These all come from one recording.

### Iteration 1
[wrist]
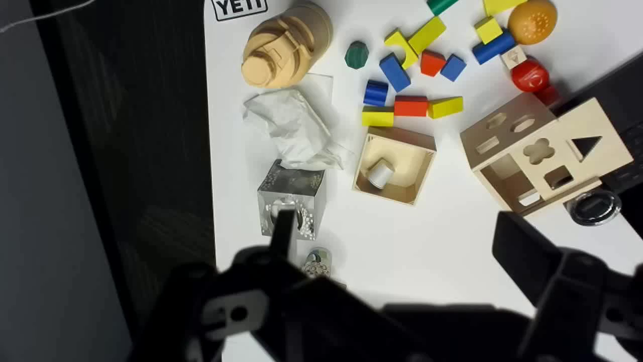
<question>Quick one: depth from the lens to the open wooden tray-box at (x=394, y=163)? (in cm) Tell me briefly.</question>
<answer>76.6cm from the camera.</answer>
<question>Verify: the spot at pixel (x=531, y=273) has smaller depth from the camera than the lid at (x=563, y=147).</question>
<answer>yep</answer>
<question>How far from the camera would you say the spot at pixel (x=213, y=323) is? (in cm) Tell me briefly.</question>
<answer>Somewhere near 11.1cm.</answer>
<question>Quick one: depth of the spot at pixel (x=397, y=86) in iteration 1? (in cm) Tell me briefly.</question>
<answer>66.1cm, roughly.</answer>
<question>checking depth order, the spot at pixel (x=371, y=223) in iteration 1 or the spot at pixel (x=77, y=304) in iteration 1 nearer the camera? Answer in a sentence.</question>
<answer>The spot at pixel (x=371, y=223) in iteration 1 is closer to the camera.</answer>

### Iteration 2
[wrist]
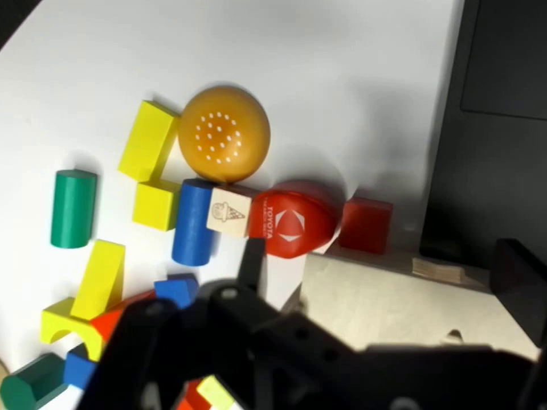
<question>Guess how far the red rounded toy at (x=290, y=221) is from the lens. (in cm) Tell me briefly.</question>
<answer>26.0cm or so.</answer>
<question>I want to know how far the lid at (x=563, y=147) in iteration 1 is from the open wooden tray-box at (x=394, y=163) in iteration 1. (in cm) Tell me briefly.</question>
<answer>Around 30.0cm.</answer>
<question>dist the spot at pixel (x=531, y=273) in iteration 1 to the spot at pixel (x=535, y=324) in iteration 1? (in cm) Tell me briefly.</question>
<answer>About 6.0cm, straight-line.</answer>
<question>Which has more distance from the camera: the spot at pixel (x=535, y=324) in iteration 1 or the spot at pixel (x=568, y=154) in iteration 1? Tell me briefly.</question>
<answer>The spot at pixel (x=568, y=154) in iteration 1 is further away.</answer>
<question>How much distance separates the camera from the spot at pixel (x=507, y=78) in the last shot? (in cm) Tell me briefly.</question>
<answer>About 23.8cm.</answer>
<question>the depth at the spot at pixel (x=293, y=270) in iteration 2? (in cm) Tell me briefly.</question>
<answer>The spot at pixel (x=293, y=270) in iteration 2 sits about 31.2cm away.</answer>
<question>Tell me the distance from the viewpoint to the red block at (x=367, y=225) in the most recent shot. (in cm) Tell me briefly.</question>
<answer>Approximately 25.8cm.</answer>
